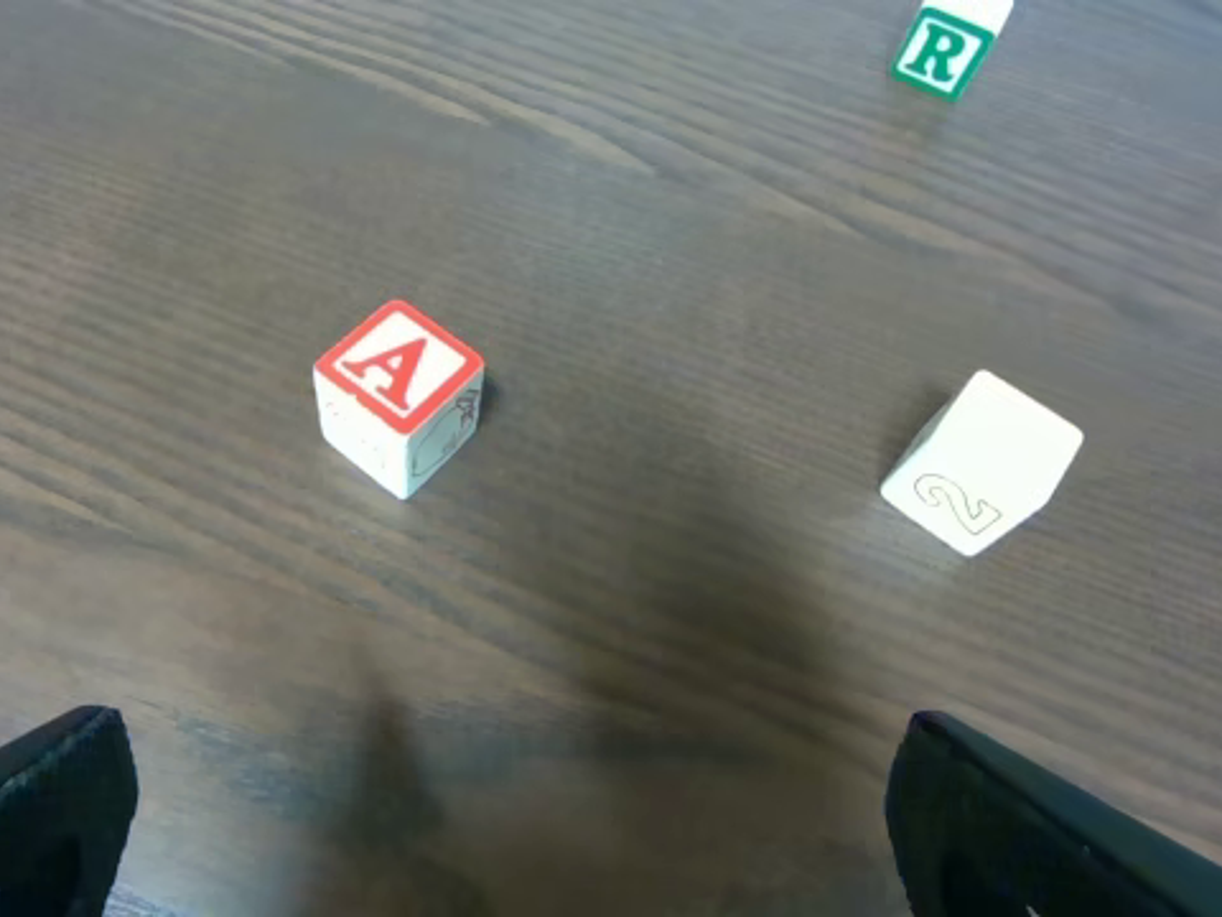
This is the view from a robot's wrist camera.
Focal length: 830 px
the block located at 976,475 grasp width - 3.1 cm.
